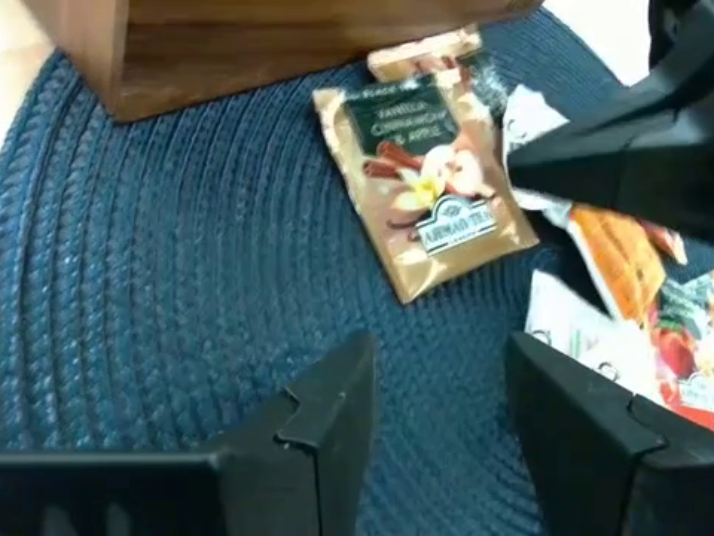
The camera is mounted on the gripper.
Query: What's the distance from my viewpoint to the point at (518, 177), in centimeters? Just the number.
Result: 15.8
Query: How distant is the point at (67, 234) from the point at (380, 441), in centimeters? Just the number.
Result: 9.4
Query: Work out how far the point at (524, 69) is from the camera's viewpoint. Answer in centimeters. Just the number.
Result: 24.6
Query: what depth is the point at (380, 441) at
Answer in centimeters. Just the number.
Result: 13.6
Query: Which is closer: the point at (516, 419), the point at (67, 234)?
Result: point at (516, 419)
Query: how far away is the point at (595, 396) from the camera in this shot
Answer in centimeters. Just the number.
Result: 7.0
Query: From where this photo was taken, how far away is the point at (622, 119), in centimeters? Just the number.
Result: 14.6
